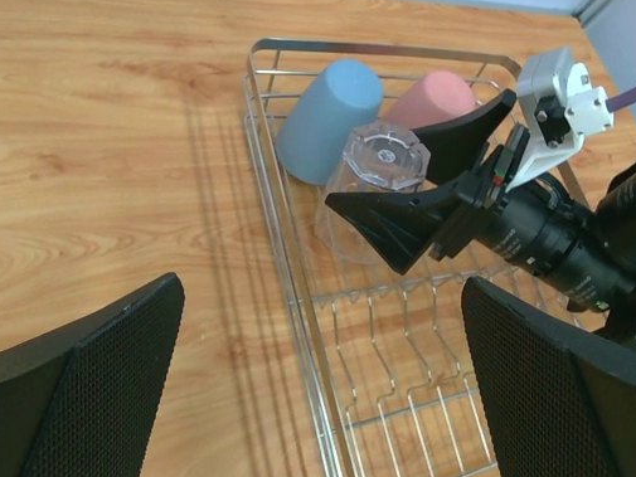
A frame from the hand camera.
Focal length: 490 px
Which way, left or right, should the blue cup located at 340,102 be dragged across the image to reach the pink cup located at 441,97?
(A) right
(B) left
A
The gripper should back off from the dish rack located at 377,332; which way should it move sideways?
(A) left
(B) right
A
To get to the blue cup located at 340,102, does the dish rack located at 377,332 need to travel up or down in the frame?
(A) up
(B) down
A
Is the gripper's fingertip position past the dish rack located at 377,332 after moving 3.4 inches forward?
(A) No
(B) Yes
A
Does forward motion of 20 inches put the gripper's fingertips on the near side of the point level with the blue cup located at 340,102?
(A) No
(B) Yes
A
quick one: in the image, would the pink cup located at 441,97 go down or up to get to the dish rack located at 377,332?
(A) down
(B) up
A
